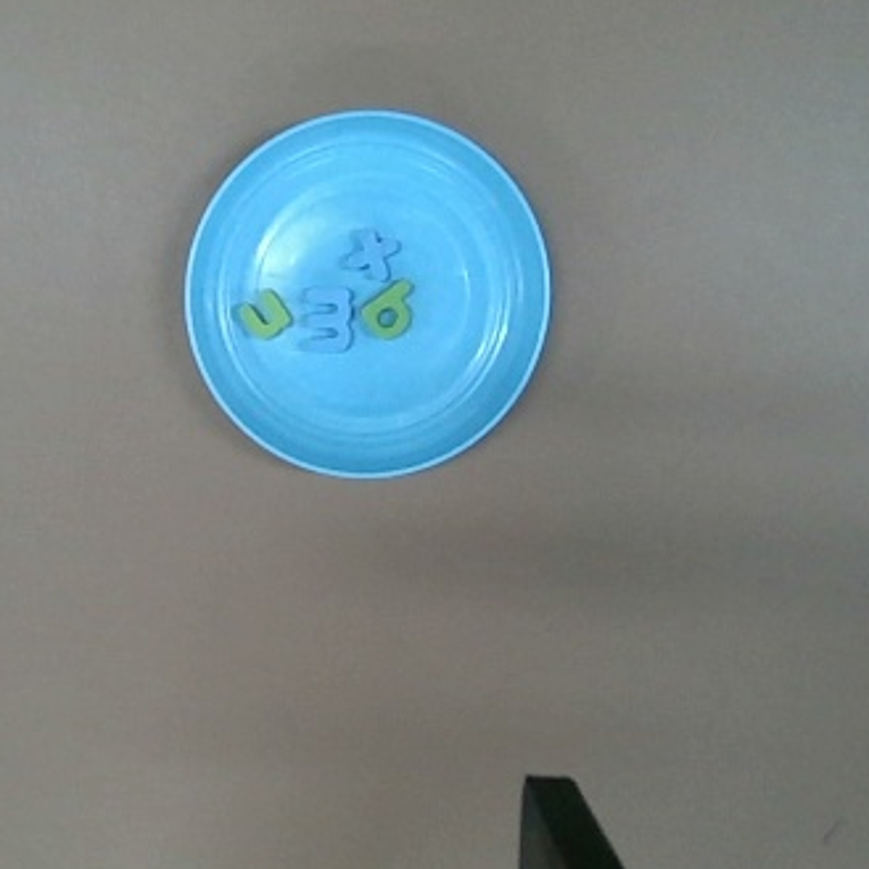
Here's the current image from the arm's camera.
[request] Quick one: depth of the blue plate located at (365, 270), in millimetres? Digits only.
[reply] 577
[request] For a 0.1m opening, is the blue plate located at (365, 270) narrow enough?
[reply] no
